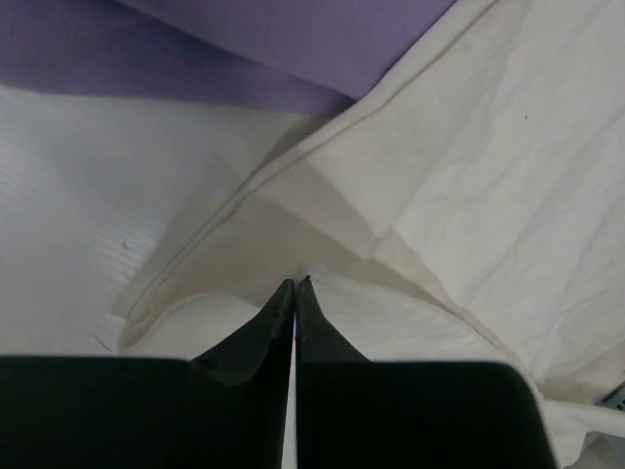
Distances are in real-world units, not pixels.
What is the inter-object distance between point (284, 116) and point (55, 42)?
0.08 metres

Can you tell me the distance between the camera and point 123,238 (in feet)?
0.57

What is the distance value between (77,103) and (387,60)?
0.11 m

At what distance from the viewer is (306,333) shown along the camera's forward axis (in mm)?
95

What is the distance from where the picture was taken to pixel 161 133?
0.16 m

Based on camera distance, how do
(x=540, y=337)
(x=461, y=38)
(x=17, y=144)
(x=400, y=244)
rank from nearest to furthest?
(x=17, y=144), (x=461, y=38), (x=400, y=244), (x=540, y=337)

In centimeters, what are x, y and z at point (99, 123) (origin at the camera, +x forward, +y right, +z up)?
(14.7, -7.7, 4.0)

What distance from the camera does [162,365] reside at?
3.4 cm

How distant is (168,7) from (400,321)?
0.23 m

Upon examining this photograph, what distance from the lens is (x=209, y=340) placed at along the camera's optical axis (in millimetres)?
218

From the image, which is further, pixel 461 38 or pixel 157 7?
pixel 461 38

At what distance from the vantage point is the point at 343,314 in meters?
0.25

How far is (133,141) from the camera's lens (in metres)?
0.15

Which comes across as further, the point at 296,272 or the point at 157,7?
the point at 296,272

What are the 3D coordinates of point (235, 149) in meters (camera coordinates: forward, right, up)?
(0.173, -0.032, 0.036)

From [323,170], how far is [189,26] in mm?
84

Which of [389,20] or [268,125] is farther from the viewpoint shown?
[268,125]

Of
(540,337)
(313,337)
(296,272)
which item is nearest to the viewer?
(313,337)

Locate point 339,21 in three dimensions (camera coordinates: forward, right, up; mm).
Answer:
(136, 9, 71)

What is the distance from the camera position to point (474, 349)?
1.133 ft

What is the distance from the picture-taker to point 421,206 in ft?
0.77

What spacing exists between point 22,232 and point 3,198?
0.01 meters

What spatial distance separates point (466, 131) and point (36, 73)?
192 millimetres
